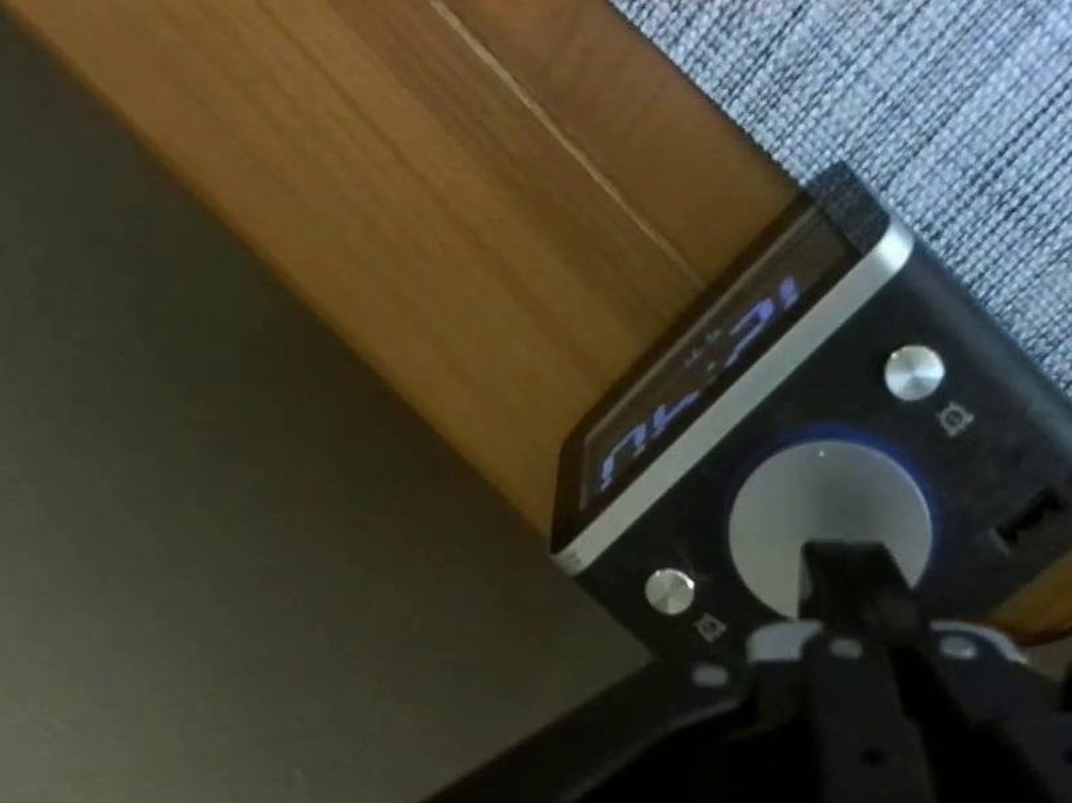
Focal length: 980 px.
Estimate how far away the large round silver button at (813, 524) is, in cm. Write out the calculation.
Real size ≈ 3.9 cm
Edge pixels: (728, 547), (924, 495)
Size in the image = √((924 − 728)² + (547 − 495)²) = 203 px
Depth = focal length × real size / size in the image = 980 × 3.9 / 203 = 18.8 cm
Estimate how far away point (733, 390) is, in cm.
18.5
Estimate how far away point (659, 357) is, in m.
0.236
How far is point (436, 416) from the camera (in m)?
0.266
